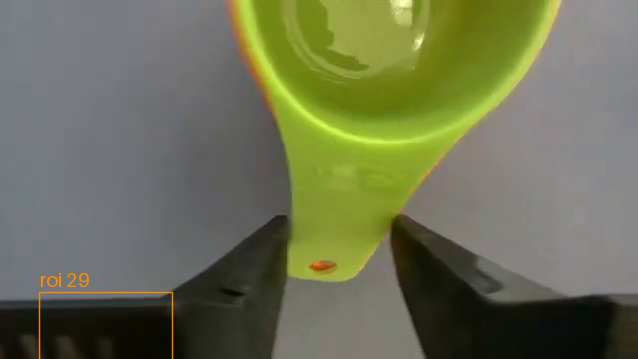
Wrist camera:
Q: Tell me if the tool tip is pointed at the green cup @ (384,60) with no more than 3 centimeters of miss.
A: no
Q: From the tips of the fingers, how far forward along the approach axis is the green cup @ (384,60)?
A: 1.2 centimeters
